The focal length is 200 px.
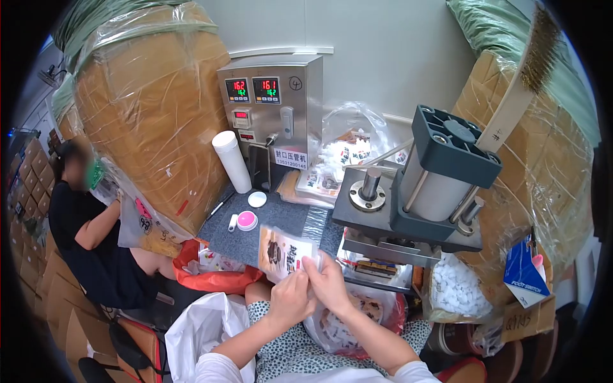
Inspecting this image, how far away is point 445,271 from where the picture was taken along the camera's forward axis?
0.369 metres

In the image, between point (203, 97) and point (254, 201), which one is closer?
point (203, 97)

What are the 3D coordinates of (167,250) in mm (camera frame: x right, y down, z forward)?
(-451, 189, 493)

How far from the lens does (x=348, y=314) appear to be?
263 millimetres

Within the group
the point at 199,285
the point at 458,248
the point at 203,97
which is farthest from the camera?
the point at 199,285

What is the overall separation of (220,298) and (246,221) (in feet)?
0.845

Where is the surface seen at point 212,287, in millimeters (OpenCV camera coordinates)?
(-334, 332, 568)

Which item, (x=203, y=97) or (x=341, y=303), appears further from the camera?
(x=203, y=97)

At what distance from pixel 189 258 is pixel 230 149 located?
0.495m

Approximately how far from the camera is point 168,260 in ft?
2.306

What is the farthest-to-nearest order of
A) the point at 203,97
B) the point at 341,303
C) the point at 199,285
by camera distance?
the point at 199,285, the point at 203,97, the point at 341,303

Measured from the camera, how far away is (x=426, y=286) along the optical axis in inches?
13.71

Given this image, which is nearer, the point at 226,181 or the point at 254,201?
the point at 254,201

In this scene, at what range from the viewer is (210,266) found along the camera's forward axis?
67.5 cm

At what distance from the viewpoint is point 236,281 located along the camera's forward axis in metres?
0.573

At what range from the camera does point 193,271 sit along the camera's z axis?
24.13 inches

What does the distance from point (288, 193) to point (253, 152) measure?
0.570 feet

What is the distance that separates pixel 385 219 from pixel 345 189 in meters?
0.073

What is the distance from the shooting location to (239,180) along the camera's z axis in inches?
23.22

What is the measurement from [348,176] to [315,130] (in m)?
0.410

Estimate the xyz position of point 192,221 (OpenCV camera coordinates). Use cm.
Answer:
(-32.8, 8.3, 48.4)

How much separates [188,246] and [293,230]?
1.543ft

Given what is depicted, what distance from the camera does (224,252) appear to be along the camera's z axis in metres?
0.487
